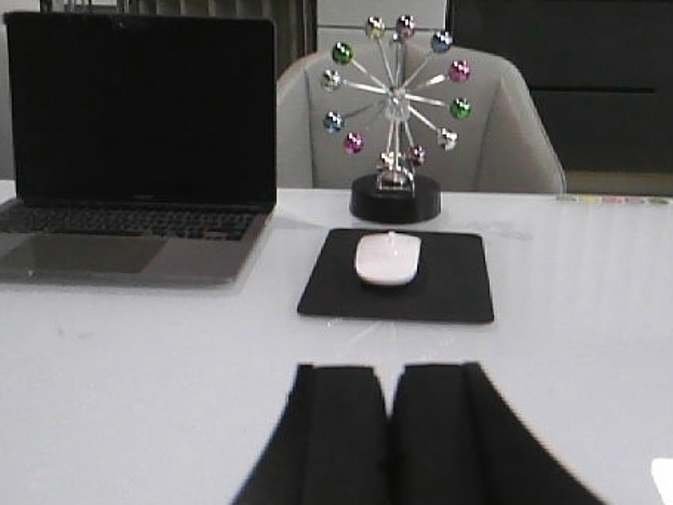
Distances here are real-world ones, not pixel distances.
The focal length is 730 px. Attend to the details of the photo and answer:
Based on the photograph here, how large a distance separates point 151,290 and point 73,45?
0.338m

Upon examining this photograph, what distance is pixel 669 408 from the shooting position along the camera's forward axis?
47.3cm

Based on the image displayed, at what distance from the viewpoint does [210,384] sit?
50.6cm

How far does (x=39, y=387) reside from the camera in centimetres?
50.7

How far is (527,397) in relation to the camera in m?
0.486

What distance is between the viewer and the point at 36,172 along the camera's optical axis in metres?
0.852

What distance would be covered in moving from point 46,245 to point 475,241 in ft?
1.383

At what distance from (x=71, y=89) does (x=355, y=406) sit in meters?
0.806

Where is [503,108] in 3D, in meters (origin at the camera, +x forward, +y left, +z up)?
(0.997, -0.233, 0.201)

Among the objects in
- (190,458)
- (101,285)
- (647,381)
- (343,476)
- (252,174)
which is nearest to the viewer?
(343,476)

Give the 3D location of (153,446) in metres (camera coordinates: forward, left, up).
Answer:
(0.446, 0.108, -0.115)

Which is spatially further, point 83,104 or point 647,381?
point 83,104

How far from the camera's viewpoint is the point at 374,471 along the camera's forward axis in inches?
3.63

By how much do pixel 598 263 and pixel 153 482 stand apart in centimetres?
46.5

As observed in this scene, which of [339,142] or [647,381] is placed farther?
[339,142]

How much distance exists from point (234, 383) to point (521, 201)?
1.608ft

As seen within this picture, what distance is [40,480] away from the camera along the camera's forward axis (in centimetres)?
42.1

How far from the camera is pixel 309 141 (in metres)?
1.077

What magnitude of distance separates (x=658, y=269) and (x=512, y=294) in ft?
0.532

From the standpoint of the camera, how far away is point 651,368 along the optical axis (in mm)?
518

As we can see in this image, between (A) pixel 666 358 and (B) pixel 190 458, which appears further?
(A) pixel 666 358

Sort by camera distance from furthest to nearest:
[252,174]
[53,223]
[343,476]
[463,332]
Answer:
[252,174] → [53,223] → [463,332] → [343,476]

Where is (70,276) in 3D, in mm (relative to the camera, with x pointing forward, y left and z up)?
(664, 235, -21)
